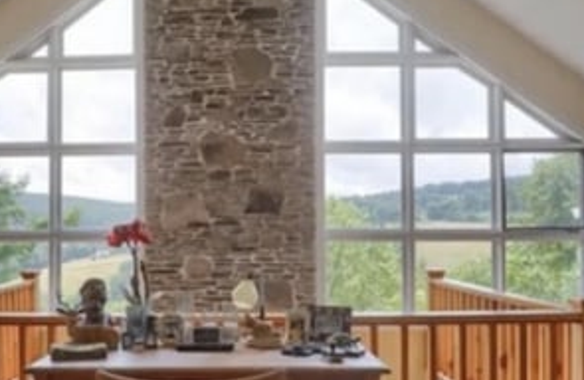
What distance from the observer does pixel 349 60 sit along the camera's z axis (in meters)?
7.54

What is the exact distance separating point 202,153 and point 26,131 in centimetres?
197

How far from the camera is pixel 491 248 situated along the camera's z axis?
7634 millimetres

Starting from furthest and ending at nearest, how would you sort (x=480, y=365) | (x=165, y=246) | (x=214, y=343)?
1. (x=165, y=246)
2. (x=480, y=365)
3. (x=214, y=343)

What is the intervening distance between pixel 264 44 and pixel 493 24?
2.31m

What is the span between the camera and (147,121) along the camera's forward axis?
691cm

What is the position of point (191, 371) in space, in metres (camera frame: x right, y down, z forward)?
(-0.38, 0.68, 2.60)

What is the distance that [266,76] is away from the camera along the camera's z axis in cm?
700

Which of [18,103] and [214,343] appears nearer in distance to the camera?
[214,343]

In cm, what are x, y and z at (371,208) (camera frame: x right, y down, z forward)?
(79, 20, 748)

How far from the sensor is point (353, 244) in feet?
24.3

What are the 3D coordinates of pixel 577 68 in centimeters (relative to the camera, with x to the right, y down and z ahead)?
(276, -118, 748)

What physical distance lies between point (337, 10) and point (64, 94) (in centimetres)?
296

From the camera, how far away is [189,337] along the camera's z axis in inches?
121

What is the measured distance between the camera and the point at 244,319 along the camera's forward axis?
334cm

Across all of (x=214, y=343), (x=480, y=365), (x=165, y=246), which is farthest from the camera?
(x=165, y=246)

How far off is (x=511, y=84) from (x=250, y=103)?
264 cm

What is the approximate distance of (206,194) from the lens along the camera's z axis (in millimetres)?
6829

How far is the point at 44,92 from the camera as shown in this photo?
7.29m

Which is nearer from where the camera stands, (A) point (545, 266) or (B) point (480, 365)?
(B) point (480, 365)

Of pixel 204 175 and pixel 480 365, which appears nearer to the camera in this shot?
pixel 480 365

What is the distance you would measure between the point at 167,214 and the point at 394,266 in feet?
7.91

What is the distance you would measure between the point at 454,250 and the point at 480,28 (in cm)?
223
